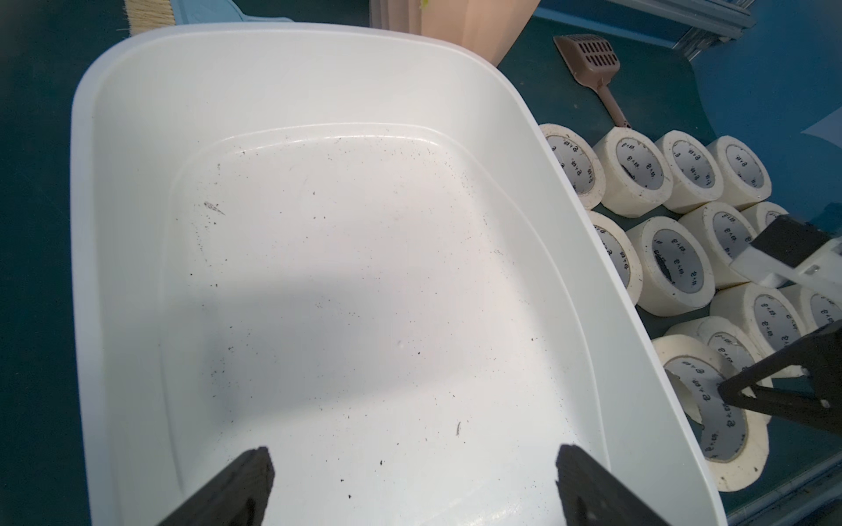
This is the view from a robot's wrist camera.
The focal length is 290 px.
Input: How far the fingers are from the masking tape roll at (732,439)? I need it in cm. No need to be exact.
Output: About 39 centimetres
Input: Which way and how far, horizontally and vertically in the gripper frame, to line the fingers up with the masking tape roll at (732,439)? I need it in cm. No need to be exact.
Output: 32 centimetres right; 19 centimetres down
